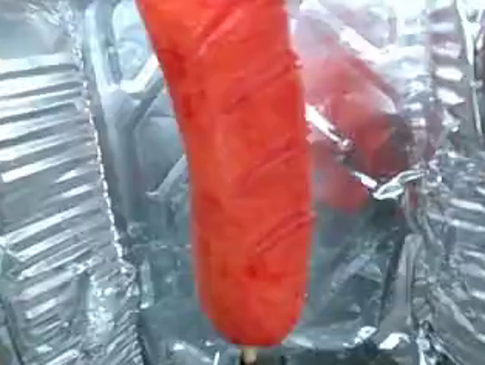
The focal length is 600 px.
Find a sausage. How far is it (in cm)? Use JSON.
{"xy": [229, 121], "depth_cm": 10.9}
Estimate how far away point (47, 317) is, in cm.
18.0
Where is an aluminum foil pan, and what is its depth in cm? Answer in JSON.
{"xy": [34, 136], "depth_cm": 17.5}
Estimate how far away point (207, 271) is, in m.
0.123
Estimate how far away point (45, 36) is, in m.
0.177
